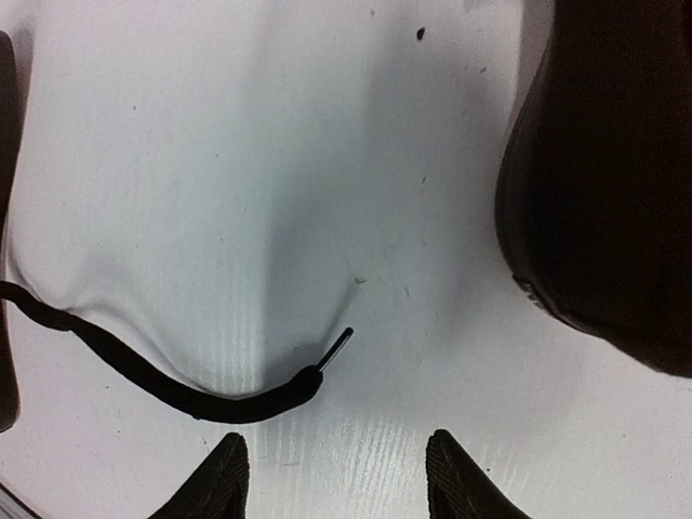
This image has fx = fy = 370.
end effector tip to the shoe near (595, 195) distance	87 mm
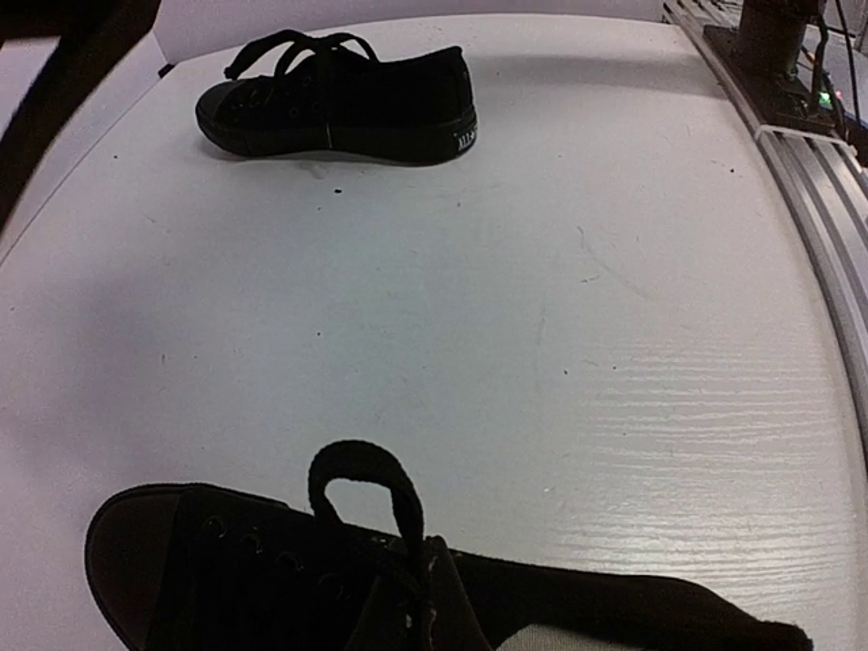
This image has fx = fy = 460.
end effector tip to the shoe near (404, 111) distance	256 mm
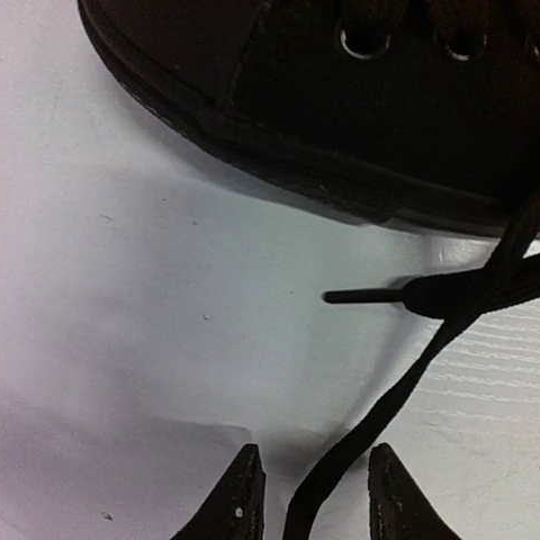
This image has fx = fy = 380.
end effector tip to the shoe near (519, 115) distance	92 mm
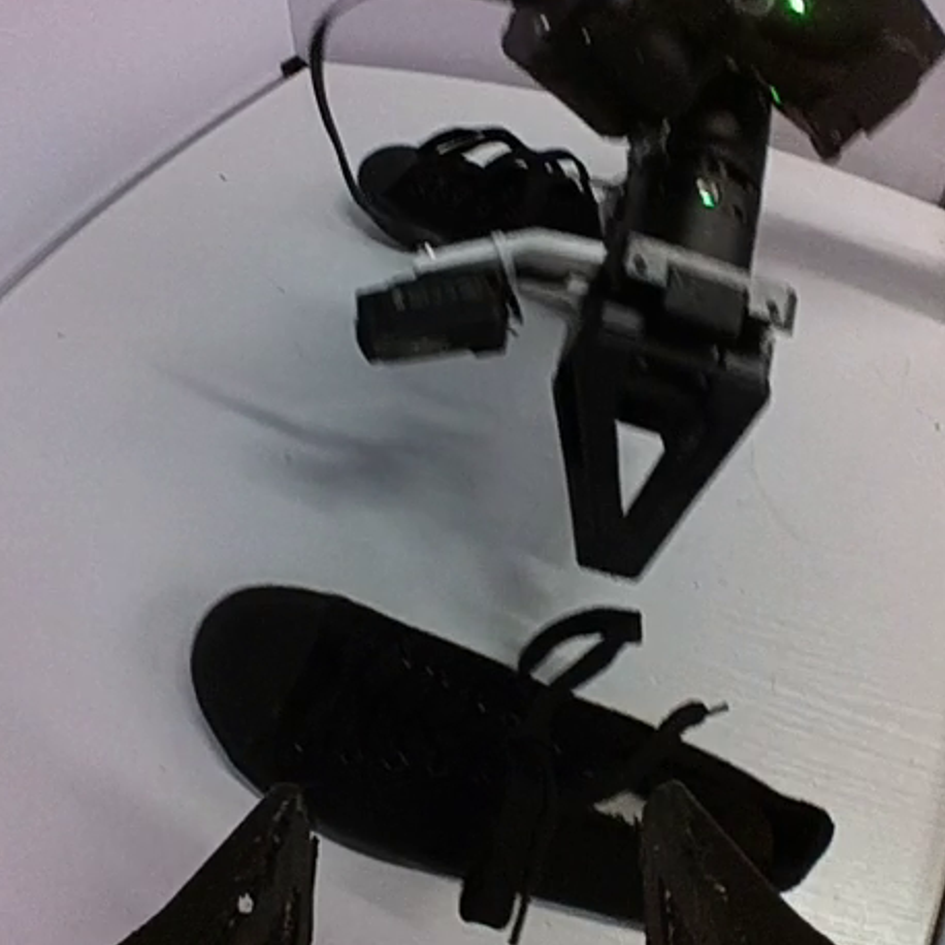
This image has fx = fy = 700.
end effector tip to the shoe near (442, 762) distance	147 mm
